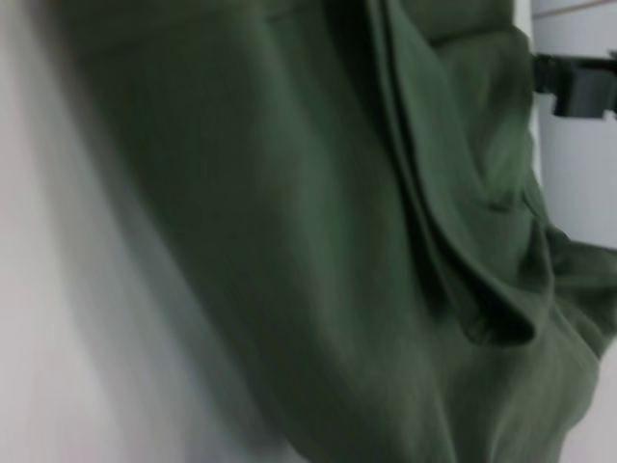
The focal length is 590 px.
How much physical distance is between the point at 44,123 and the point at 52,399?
2.11 inches

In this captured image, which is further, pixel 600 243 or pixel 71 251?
pixel 600 243

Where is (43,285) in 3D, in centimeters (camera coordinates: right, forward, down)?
(-4.9, 11.4, 1.0)

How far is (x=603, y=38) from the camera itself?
2.031ft

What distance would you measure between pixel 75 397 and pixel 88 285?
22 mm

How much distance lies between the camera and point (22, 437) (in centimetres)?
10.8

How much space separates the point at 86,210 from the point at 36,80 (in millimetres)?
27

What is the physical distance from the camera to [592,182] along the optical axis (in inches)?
25.58

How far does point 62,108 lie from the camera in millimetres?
120

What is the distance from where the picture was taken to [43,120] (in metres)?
0.12

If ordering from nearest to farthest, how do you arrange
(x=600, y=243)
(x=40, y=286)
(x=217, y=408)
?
(x=40, y=286) < (x=217, y=408) < (x=600, y=243)

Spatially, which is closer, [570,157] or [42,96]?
[42,96]

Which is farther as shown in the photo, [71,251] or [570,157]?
[570,157]

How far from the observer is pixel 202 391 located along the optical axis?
152mm

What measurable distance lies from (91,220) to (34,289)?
0.76 inches

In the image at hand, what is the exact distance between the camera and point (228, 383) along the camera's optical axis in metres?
0.16

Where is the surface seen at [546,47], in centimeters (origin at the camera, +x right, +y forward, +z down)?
(26.6, 64.6, -20.5)

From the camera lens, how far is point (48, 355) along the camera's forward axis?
4.49 inches

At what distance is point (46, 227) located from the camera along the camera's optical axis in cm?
11.5

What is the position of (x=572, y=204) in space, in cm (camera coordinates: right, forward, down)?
(30.2, 66.3, -3.4)

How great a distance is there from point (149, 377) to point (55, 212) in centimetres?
4.4

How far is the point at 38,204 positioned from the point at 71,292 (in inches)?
0.74

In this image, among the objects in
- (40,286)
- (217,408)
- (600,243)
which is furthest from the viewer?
(600,243)
